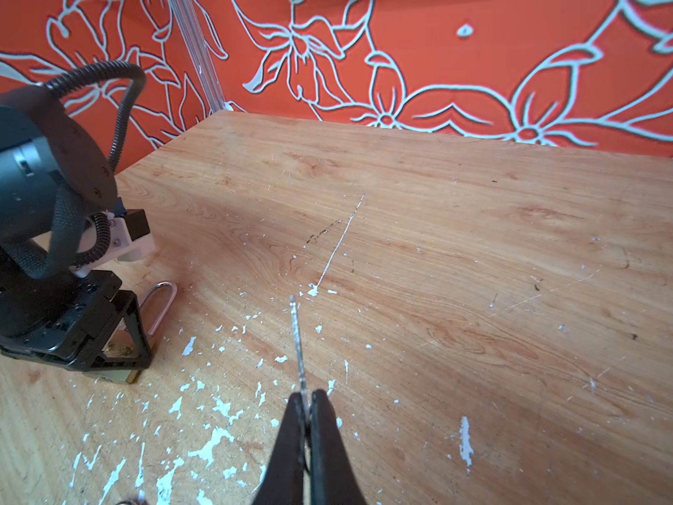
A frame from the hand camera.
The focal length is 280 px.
The depth of the spot at pixel <600, 30> is three hundred sixty-seven millimetres.
The depth of the spot at pixel <149, 57> is six hundred six millimetres.
The depth of the spot at pixel <247, 461> is two hundred fifteen millimetres.
The depth of the spot at pixel <348, 52> is five hundred twenty-four millimetres.
